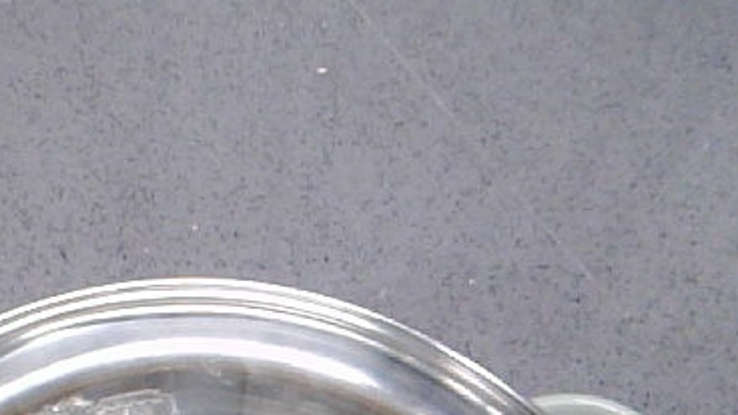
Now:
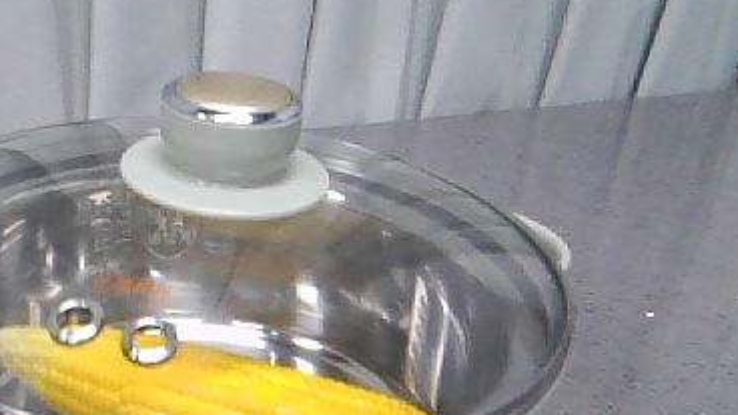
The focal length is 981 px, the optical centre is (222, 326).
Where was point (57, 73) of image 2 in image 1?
out of view
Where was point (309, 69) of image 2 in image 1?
out of view
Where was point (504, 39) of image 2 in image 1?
out of view
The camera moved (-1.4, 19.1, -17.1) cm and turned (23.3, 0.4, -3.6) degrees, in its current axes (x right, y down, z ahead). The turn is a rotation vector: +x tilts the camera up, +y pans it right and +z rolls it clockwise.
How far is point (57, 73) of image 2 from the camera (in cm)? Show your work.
In image 1: out of view, so can't triangulate
Depth by eye ≈ 74.3 cm
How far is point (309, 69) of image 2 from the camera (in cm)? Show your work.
In image 1: out of view, so can't triangulate
Depth by eye ≈ 82.9 cm
